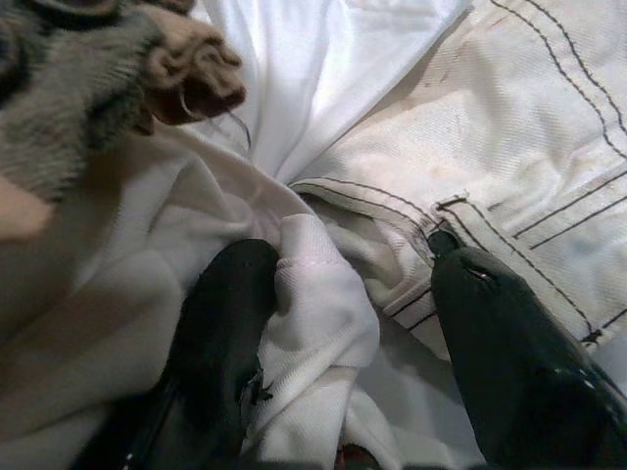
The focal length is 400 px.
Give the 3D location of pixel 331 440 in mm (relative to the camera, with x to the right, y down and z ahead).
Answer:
(3, 39, 77)

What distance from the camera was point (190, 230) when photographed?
0.085 metres

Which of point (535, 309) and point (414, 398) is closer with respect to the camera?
point (535, 309)

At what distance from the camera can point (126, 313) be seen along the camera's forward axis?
0.063 m

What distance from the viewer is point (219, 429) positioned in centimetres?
5.9

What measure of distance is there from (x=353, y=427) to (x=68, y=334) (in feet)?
0.208

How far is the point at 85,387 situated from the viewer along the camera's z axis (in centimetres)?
5.7

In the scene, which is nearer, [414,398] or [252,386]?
[252,386]

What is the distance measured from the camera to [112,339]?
61 mm

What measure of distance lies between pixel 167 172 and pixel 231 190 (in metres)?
0.026

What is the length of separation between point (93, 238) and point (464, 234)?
78 mm

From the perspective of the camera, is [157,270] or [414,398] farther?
[414,398]

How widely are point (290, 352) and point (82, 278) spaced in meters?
0.041

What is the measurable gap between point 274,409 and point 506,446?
0.041 meters

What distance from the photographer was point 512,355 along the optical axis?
0.063 meters

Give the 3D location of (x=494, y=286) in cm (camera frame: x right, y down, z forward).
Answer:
(3.3, 0.9, 7.3)

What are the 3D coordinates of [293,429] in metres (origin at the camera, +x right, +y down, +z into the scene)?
(-0.004, 0.037, 0.076)

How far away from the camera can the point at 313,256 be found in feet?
0.294

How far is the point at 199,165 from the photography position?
0.276 ft

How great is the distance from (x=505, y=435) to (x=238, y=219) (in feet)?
0.230

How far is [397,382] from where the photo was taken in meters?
0.104
